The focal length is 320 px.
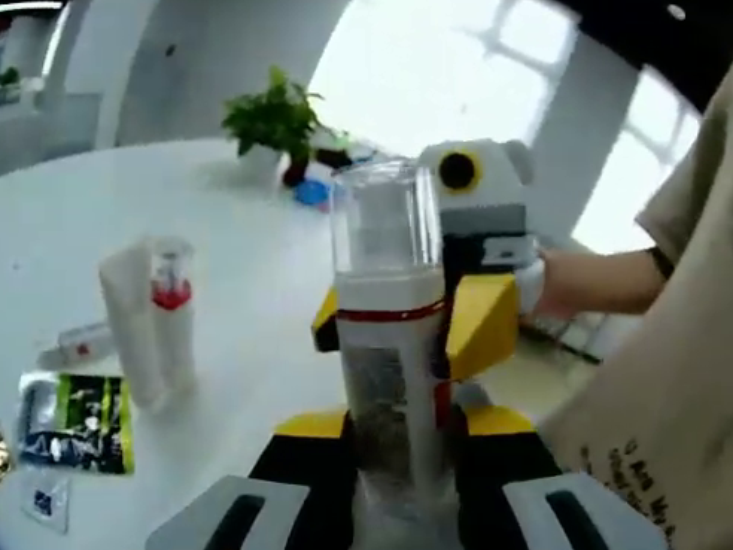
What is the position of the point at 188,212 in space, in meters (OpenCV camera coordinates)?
(-0.418, -0.142, 0.644)

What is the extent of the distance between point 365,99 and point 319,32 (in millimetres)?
710

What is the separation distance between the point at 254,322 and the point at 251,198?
20.32 inches

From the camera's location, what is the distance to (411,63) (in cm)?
191.6

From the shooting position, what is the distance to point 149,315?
0.706ft

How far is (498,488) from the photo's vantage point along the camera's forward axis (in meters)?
0.06

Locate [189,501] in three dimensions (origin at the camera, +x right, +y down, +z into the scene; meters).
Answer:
(-0.163, 0.200, 0.195)

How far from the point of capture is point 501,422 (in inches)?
3.22

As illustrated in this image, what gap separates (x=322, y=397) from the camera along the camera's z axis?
368mm

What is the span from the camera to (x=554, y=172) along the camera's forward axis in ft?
6.37

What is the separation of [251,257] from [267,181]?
0.49 meters

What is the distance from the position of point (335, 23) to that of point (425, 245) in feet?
8.62

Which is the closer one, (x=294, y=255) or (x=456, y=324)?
(x=456, y=324)

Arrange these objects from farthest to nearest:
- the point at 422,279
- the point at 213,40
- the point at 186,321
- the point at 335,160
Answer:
the point at 213,40 > the point at 335,160 > the point at 186,321 > the point at 422,279

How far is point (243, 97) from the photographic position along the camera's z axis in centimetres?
88.2

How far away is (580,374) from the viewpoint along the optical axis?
6.732 feet

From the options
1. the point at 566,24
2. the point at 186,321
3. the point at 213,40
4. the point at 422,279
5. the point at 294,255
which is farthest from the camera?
the point at 213,40

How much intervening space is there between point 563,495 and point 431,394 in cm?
4.6

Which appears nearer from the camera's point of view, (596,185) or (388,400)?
(388,400)

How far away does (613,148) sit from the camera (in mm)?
1732

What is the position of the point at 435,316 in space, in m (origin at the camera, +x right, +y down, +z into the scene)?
(0.018, 0.011, 0.082)

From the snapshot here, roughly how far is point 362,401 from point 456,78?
7.903 ft

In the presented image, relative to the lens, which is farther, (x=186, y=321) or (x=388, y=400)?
(x=186, y=321)
